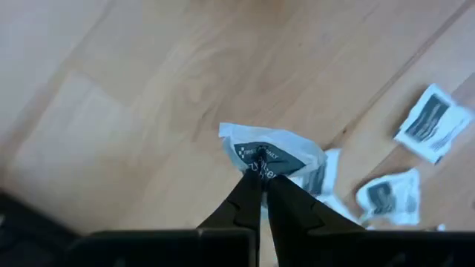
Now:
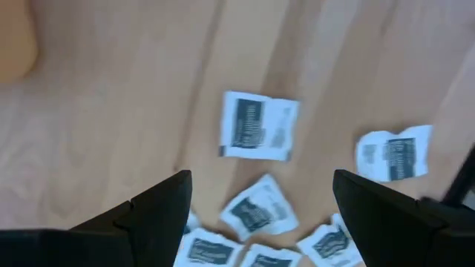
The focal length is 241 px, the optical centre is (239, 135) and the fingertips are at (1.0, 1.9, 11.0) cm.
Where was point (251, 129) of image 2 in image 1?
[428, 123]
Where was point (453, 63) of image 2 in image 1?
out of view
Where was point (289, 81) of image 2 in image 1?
out of view
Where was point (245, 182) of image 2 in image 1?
[392, 168]
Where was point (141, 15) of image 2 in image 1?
out of view
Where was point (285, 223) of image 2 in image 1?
[409, 216]
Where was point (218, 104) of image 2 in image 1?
[419, 92]
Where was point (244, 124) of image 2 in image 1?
[426, 117]
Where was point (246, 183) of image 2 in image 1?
[393, 169]
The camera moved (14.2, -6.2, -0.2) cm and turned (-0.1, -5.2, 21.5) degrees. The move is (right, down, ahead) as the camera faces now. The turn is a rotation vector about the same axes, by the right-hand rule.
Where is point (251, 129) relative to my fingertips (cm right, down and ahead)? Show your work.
Match in image 1: (428, 123)
Lens distortion: small
Corrected for the turn = (428, 123) rotated by (0.1, 5.2, -21.5) degrees = (446, 44)
Parallax in x = 446 - 251 = 195 px
Pixels from centre = 446 - 239 = 207 px
Depth = (focal length * move right - pixels from centre * move ahead) / parallax = (241 * 14.2 - 207 * (-0.2)) / 195 = (3422.2 - (-41.4)) / 195 = 3463.6 / 195 = 17.8 cm
Right of the camera = (x - centre x) * depth / focal length = (251 - 239) * 17.8 / 241 = 0.9 cm
Down from the camera = (y - centre y) * depth / focal length = (129 - 135) * 17.8 / 241 = -0.4 cm
From the fingertips = (right, down, depth) - fingertips = (0.9, -0.4, 17.8) - (1.0, 1.9, 11.0) = (-0.1, -2.3, 6.8) cm
Would the fingertips close on that exact spot? no
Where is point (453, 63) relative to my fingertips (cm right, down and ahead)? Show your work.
Match in image 1: out of view, so can't triangulate
Estimated depth: about 17.1 cm
Right of the camera: about 15.4 cm
Down from the camera: about -5.2 cm
From the fingertips = (right, down, depth) - fingertips = (15.4, -5.2, 17.1) - (1.0, 1.9, 11.0) = (14.4, -7.1, 6.1) cm
Would the fingertips close on that exact spot? no
